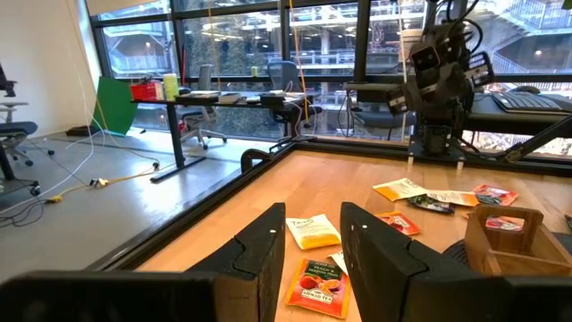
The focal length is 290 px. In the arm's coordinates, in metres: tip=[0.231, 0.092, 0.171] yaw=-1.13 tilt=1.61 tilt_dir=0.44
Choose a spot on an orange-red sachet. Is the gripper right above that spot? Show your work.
Orange-red sachet: at (318, 286)
Spot straight below the gripper: below the image
Gap right in the image ≈ 0.022 m
Gap up in the image ≈ 0.169 m
Image right, in the arm's axes = (cos(yaw), sin(yaw)) = (cos(-1.13), sin(-1.13)) = (0.427, -0.904)
Image up, in the arm's axes = (-sin(yaw), cos(yaw)) = (0.904, 0.427)
Move = gap right * image right + gap up * image up = 0.022 * (0.427, -0.904) + 0.169 * (0.904, 0.427) = (0.162, 0.052) m
Goal = tip + move = (0.231, 0.092) + (0.162, 0.052) = (0.393, 0.144) m
Distance to move = sqrt(0.162^2 + 0.052^2) = 0.170 m
Lined up (within 0.02 m)? 0.170 >= 0.02, so no
